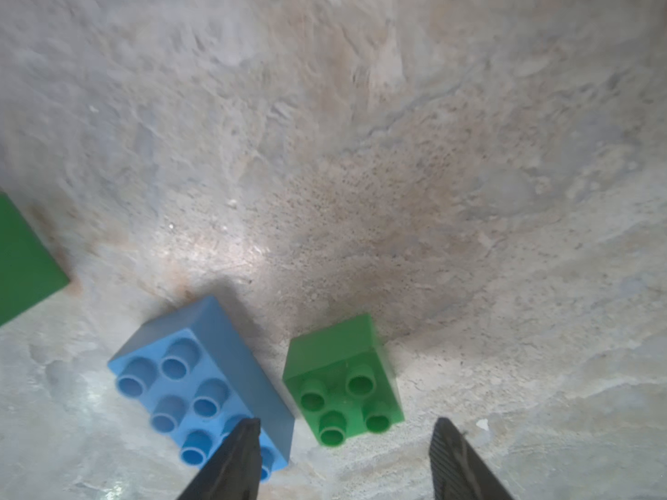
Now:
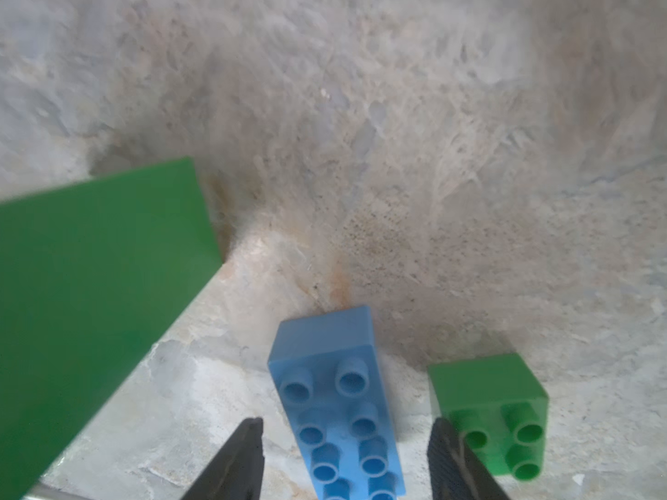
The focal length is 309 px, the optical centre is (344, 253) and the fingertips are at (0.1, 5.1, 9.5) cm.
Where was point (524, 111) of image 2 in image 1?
[276, 83]
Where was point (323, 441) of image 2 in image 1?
[180, 427]
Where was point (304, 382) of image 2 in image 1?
[132, 376]
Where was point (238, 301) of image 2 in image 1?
[97, 314]
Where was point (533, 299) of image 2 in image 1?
[362, 257]
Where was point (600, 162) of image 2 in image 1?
[368, 113]
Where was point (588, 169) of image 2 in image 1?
[360, 123]
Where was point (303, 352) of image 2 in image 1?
[134, 348]
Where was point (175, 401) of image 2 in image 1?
[80, 416]
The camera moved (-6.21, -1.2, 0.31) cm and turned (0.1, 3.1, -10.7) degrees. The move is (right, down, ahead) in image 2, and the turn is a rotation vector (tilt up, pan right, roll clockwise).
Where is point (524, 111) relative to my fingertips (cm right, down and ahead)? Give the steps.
Match in image 1: (276, 83)
Lens distortion: small
Corrected for the turn = (276, 83) rotated by (-0.1, -3.1, 10.7) degrees = (292, 71)
Disparity in x = 292 - 524 = -232 px
Pixels from centre = 292 - 344 = -52 px
Depth = (focal length × move right - pixels from centre × move ahead) / disparity = (309 × (-6.21) - (-52) × 0.31) / (-232) = (-1918.89 - (-16.12)) / (-232) = -1902.77 / (-232) = 8.2 cm
Right of the camera ≈ 4.8 cm
Down from the camera ≈ -3.5 cm
From the fingertips = (right, down, depth) - fingertips = (4.8, -3.5, 8.2) - (0.1, 5.1, 9.5) = (4.7, -8.6, -1.3) cm
Between the fingers? no
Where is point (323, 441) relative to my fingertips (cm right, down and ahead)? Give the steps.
Match in image 1: (180, 427)
Lens distortion: small
Corrected for the turn = (180, 427) rotated by (-0.1, -3.1, 10.7) degrees = (127, 397)
Disparity in x = 127 - 323 = -196 px
Pixels from centre = 127 - 344 = -217 px
Depth = (focal length × move right - pixels from centre × move ahead) / disparity = (309 × (-6.21) - (-217) × 0.31) / (-196) = (-1918.89 - (-67.27)) / (-196) = -1851.62 / (-196) = 9.4 cm
Right of the camera ≈ -0.6 cm
Down from the camera ≈ 5.4 cm
From the fingertips = (right, down, depth) - fingertips = (-0.6, 5.4, 9.4) - (0.1, 5.1, 9.5) = (-0.7, 0.3, -0.1) cm
Between the fingers? yes
